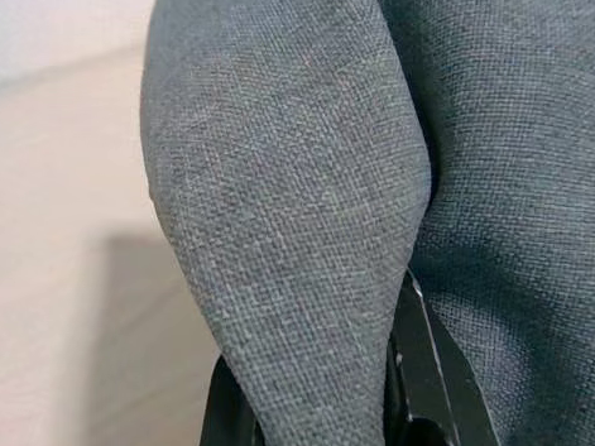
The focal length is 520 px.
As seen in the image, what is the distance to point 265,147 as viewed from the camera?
0.254 feet

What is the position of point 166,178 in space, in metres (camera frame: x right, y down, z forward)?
(-0.020, -0.007, 0.079)

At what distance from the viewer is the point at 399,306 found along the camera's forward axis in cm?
7.7

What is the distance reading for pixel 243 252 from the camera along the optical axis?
6.9 cm

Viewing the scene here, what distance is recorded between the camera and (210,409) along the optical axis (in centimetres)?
6.5

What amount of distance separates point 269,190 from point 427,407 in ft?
0.12

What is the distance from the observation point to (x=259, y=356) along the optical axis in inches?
2.52

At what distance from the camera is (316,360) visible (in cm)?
6.4

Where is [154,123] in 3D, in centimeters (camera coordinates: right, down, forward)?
(-2.5, -1.7, 8.9)

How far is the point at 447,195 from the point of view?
0.09 metres

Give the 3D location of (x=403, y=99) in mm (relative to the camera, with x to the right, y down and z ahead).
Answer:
(17, -20, 83)

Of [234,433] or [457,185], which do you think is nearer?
[234,433]

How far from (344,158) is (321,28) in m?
0.03

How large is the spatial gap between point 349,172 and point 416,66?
0.101 ft

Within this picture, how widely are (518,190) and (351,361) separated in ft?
0.14

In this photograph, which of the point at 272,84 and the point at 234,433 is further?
the point at 272,84

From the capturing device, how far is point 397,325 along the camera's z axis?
7.4 cm

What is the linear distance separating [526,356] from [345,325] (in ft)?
0.13

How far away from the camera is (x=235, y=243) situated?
69 millimetres

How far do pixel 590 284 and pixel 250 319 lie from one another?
2.13 inches

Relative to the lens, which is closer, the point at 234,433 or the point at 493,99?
the point at 234,433
